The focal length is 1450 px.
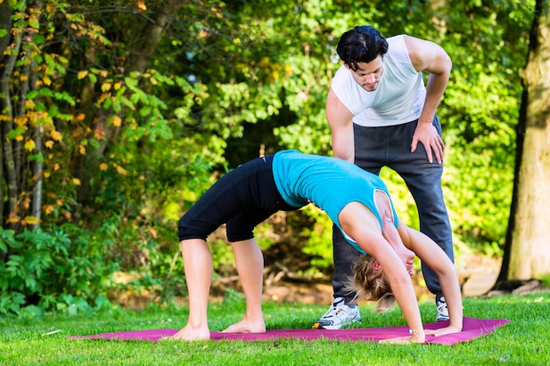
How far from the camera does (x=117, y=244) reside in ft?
54.1

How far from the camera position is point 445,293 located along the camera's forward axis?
7578 mm

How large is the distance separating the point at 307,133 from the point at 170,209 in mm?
6581

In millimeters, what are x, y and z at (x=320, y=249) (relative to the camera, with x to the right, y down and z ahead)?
(829, 1219, 26359)

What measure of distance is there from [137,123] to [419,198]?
301 inches

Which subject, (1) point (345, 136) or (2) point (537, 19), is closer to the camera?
(1) point (345, 136)

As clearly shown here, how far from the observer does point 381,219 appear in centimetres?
707

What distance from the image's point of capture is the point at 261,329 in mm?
8407

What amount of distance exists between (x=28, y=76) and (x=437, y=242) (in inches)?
239

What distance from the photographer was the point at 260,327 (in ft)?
27.6

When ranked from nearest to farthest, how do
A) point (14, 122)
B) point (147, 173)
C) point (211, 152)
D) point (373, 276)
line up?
point (373, 276) → point (14, 122) → point (147, 173) → point (211, 152)

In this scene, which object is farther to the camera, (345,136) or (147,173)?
(147,173)

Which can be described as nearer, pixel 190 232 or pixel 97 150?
pixel 190 232

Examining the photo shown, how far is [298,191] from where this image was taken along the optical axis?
24.1ft

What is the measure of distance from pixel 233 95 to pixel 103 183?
23.6 feet

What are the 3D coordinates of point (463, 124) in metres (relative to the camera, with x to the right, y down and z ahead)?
(3.49, -1.09, 26.70)

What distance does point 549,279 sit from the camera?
16.6 meters

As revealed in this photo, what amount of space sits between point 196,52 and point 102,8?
270 cm

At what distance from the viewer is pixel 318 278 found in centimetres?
2906

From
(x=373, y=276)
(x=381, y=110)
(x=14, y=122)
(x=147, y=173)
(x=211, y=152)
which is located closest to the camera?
(x=373, y=276)

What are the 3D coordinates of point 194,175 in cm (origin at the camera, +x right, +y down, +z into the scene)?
(-88, -8, 1592)

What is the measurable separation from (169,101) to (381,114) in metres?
10.6

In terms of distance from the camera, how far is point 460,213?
85.5ft
